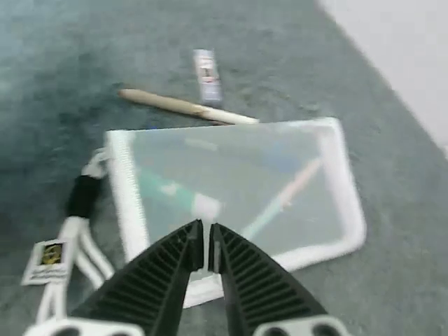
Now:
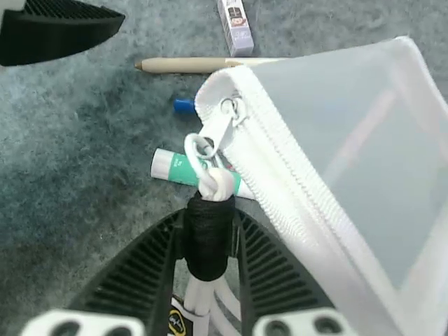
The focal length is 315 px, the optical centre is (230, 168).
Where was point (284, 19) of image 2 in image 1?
[244, 87]
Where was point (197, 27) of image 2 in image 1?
[174, 76]
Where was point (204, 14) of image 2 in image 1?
[182, 68]
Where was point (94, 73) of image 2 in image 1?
[79, 90]
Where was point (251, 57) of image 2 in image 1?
[215, 108]
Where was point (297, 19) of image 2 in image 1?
[254, 89]
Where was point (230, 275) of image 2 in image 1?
hidden
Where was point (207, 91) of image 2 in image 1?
moved
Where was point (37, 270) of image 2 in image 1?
out of view
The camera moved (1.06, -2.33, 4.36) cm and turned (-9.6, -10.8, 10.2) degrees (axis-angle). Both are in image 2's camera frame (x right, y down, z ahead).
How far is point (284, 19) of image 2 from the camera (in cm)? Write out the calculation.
In image 1: (244, 87)
Lens distortion: small
With the camera's turn undone = (244, 87) rotated by (9.6, 10.8, -10.2) degrees = (286, 18)
Parallax in x = 286 - 284 = 2 px, too small to triangulate
Estimated depth: about 28.2 cm
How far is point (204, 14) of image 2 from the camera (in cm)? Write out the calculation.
In image 1: (182, 68)
Lens distortion: small
With the camera's turn undone = (182, 68) rotated by (9.6, 10.8, -10.2) degrees = (218, 14)
Parallax in x = 218 - 204 = 14 px
Pixels from centre = 218 - 230 = -12 px
Depth = (focal length * move right - pixels from centre * move ahead) / parallax = (315 * 1.06 - (-12) * 4.36) / 14 = (333.9 - (-52.32)) / 14 = 386.22 / 14 = 27.6 cm
